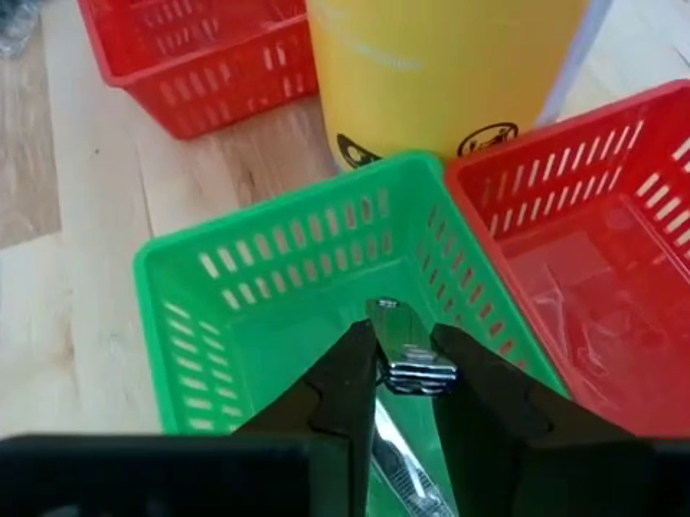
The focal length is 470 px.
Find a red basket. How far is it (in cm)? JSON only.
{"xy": [209, 56], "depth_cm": 20.4}
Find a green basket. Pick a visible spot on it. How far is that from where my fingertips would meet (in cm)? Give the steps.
Where the fingertips would meet: at (404, 338), depth ≈ 10.9 cm
Green basket: at (258, 281), depth ≈ 19.1 cm
Ahead = object depth − fingertip depth = 19.1 − 10.9 = 8.2 cm
Right of the fingertips ≈ -5.2 cm
Down from the fingertips ≈ -0.9 cm
Straight-line distance = √(ahead² + right² + down²) = √(8.2² + (-5.2)² + (-0.9)²) = 9.8 cm
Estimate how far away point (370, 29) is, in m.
0.14
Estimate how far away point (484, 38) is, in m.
0.13
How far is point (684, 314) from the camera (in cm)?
19.8
